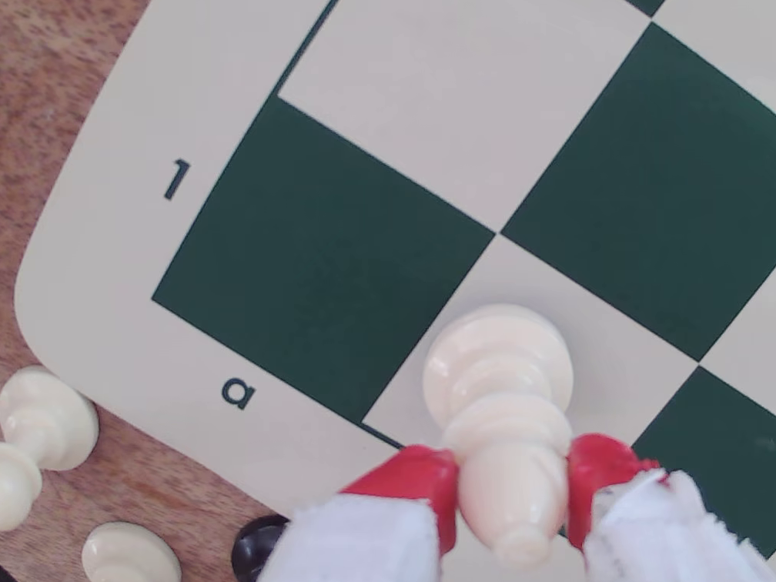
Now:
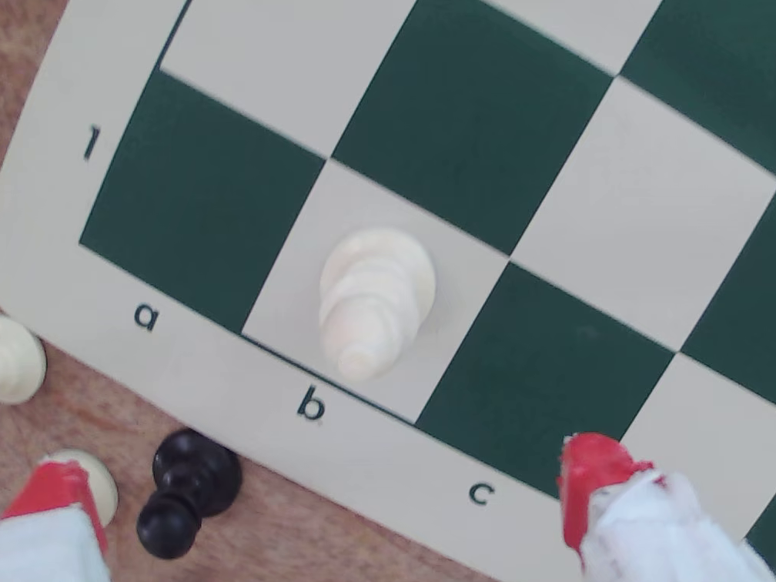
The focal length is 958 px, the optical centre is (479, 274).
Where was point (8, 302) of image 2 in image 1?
[48, 358]
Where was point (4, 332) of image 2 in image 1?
[46, 394]
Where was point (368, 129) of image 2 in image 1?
[551, 204]
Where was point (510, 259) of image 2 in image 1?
[699, 363]
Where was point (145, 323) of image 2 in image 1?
[235, 400]
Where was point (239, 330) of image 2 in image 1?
[359, 419]
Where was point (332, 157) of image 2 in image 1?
[502, 232]
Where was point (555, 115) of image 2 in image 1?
[774, 207]
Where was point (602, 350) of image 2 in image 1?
[772, 464]
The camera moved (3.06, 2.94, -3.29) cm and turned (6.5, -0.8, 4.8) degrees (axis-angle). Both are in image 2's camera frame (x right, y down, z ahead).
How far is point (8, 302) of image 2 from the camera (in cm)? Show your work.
In image 1: (48, 358)
Lens distortion: too large to triangulate
Depth ≈ 16.9 cm
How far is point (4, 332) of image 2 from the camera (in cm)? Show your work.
In image 1: (46, 394)
Lens distortion: too large to triangulate
Depth ≈ 16.7 cm
